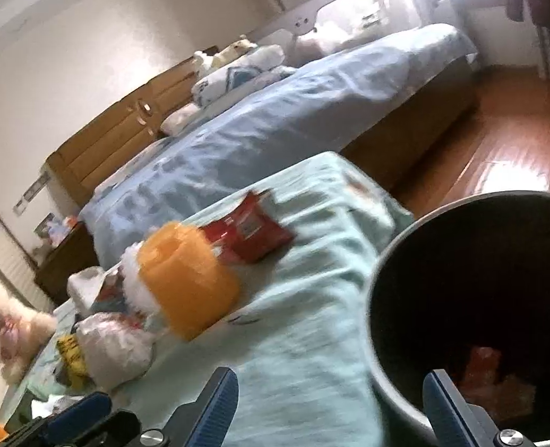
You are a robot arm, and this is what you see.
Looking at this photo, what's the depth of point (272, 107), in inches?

It's roughly 31.9 inches from the lens.

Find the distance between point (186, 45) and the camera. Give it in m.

Looks like 2.628 meters.

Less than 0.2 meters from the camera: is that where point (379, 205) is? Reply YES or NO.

NO

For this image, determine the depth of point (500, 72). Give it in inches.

72.0 inches from the camera.

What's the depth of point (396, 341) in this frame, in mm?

208 millimeters.

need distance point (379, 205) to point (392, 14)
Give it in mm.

Somewhere around 1752 millimeters.

